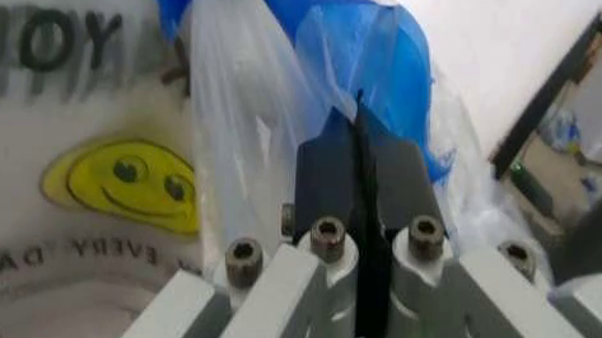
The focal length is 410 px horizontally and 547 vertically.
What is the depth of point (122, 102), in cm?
26.4
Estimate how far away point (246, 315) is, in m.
0.069
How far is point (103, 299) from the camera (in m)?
0.352
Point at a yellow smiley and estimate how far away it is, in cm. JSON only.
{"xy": [134, 179], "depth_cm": 29.8}
